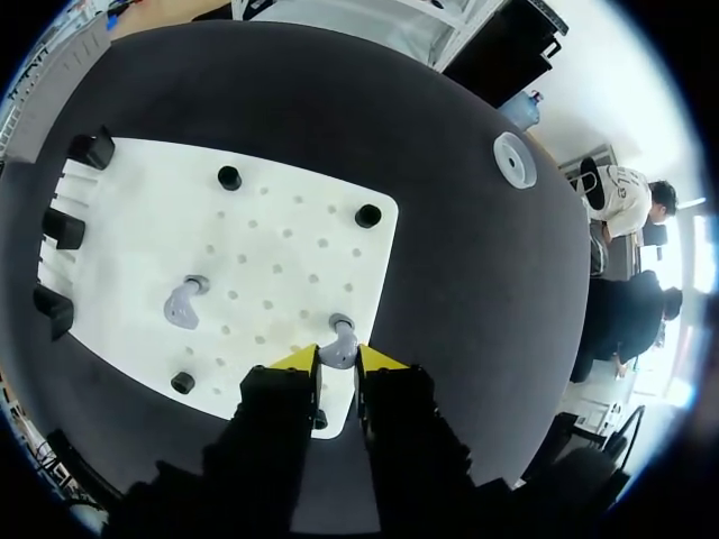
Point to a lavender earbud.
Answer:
(339,335)

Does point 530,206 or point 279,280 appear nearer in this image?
point 279,280

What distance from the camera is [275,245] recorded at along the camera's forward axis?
12.4 cm

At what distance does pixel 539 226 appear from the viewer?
0.628 feet

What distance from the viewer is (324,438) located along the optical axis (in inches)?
4.96

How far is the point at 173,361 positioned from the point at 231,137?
145 mm

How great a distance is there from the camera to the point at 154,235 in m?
0.107

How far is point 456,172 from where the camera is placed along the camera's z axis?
165mm

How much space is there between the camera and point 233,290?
117 millimetres

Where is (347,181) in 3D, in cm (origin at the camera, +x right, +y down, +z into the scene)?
(0.1, -5.1, 14.3)

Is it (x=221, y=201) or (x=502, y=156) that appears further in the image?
(x=502, y=156)

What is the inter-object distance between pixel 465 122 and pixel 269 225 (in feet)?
0.652

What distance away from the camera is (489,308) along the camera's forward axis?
16.3cm

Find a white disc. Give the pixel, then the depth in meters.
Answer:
(516, 161), 0.187 meters

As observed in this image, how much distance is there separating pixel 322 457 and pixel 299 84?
10.79 inches

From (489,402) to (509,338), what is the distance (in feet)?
0.205

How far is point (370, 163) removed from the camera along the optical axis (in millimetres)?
148

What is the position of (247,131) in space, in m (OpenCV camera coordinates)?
(-0.065, -0.086, 0.131)

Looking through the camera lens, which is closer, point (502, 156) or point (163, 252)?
point (163, 252)
